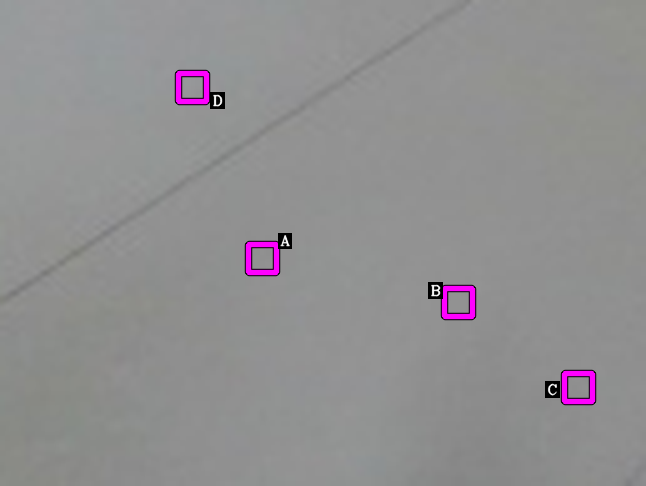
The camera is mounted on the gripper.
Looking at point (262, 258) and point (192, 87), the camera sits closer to point (262, 258).
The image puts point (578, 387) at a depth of 17.0 centimetres.
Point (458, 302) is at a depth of 18.0 centimetres.
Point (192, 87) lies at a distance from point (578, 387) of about 9.2 centimetres.
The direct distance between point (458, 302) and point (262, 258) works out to 3.3 centimetres.
